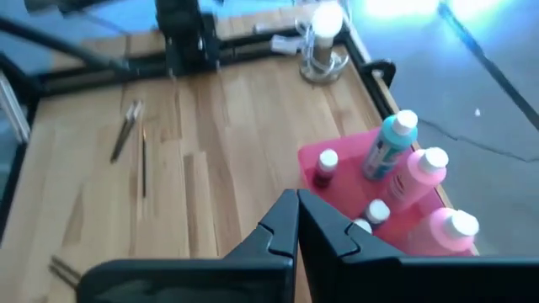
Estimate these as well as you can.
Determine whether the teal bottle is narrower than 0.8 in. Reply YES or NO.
NO

